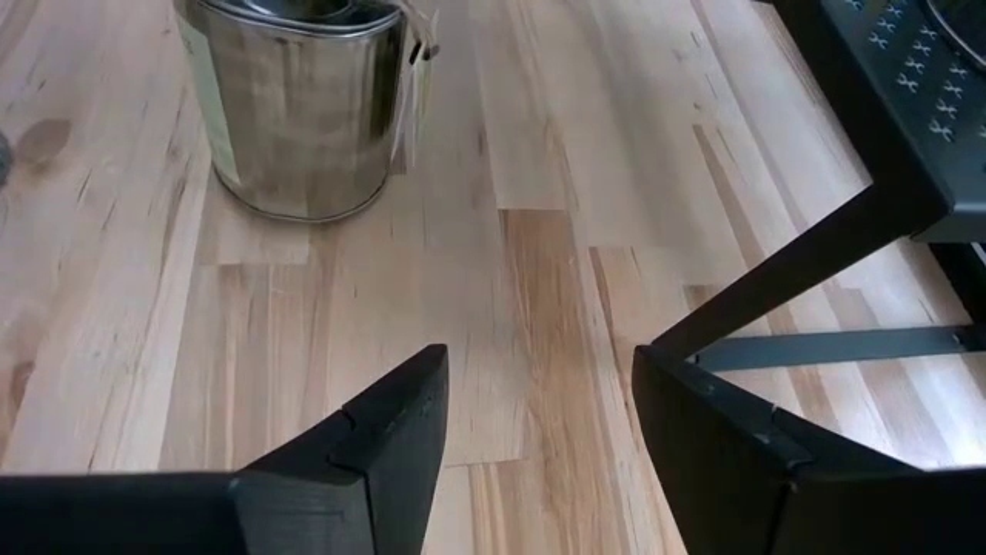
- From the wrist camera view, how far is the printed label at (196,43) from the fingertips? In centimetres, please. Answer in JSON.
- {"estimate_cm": 15.3}
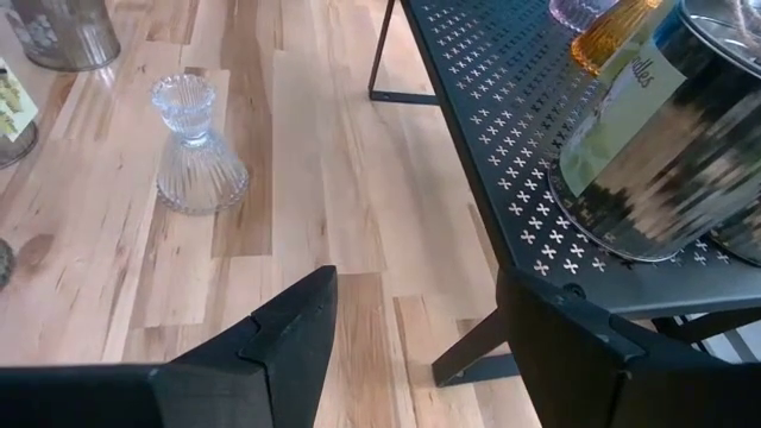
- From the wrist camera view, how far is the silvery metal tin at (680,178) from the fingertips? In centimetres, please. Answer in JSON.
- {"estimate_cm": 11.7}
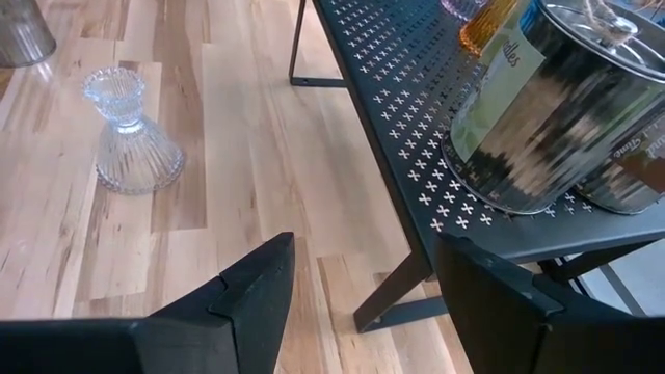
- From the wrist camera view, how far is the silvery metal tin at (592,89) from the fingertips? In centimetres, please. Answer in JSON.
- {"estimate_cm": 11.2}
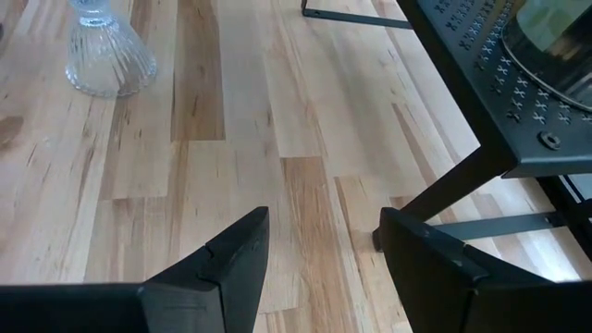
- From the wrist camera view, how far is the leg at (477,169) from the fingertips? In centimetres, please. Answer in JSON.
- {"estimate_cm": 7.7}
